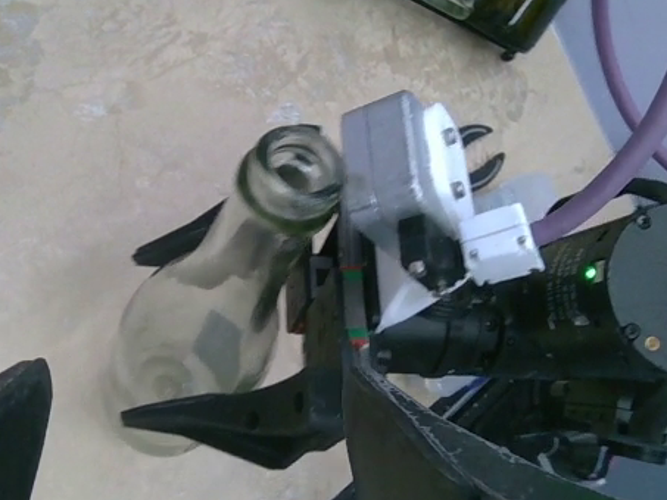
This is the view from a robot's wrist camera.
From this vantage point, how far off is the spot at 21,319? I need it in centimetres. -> 39.4 centimetres
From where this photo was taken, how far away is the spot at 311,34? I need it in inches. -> 21.6 inches
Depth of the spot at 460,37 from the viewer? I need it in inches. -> 25.4 inches
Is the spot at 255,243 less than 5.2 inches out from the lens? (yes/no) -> No
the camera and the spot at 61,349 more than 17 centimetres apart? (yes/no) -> Yes
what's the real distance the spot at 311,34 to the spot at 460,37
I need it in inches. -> 6.7 inches
